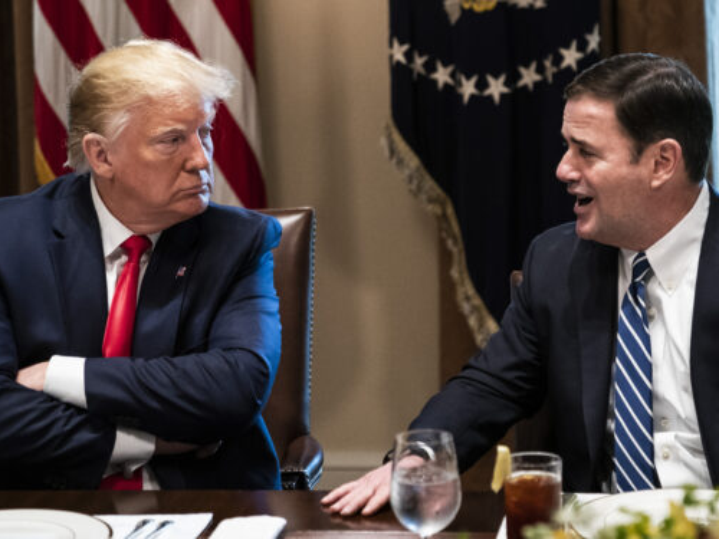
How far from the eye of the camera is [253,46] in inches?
129

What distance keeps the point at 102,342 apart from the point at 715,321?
1.05m

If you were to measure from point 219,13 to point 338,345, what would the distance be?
1.09 m

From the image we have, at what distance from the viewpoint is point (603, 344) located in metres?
1.87

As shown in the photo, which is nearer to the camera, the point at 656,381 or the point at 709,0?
the point at 656,381

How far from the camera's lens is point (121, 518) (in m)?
1.44

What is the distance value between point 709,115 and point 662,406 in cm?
51

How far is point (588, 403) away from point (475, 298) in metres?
1.27

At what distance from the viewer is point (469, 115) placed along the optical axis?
120 inches

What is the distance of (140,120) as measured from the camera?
6.61 ft

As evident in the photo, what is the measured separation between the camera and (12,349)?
193cm

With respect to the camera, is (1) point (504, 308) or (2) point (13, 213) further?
(1) point (504, 308)

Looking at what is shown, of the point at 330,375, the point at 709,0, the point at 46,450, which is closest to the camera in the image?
the point at 46,450

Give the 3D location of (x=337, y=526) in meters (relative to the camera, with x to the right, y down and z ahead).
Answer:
(-0.03, 0.33, 1.42)

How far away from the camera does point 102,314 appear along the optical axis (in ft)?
6.48

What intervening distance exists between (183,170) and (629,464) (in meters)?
0.94

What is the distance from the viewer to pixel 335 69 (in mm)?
3390

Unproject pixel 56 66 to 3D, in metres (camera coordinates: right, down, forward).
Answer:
(-0.86, -0.57, 3.15)

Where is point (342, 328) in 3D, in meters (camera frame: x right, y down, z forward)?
(-0.05, 0.19, 3.51)

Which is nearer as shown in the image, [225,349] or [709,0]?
[225,349]

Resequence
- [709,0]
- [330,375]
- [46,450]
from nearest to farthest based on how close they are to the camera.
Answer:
1. [46,450]
2. [709,0]
3. [330,375]

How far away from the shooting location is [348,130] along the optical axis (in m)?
3.41

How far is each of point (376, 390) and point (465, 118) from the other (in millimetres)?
968
